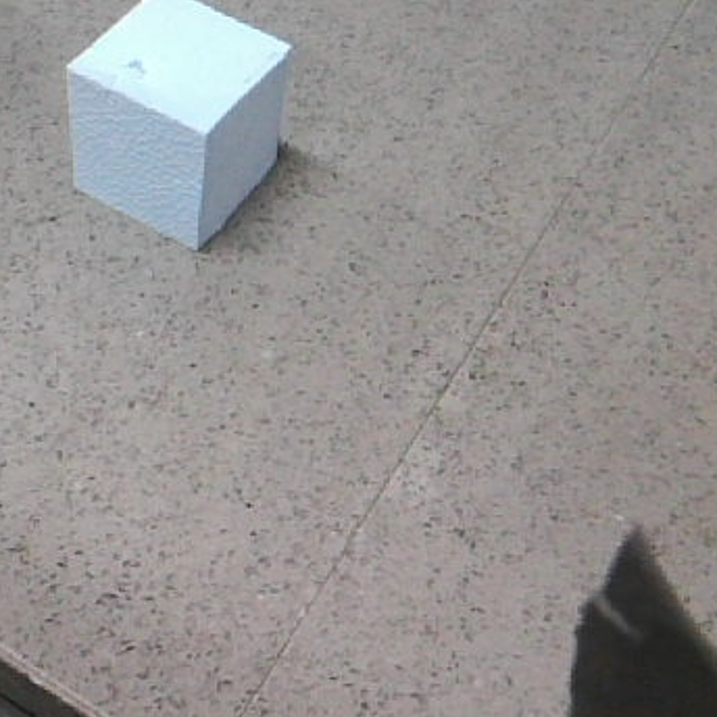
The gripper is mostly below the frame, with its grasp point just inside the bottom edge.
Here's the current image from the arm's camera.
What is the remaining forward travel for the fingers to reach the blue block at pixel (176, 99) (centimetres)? 27.9
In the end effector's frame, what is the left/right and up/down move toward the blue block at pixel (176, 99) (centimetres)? left: 2.7 and up: 4.6
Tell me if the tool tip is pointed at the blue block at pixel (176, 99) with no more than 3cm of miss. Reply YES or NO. NO
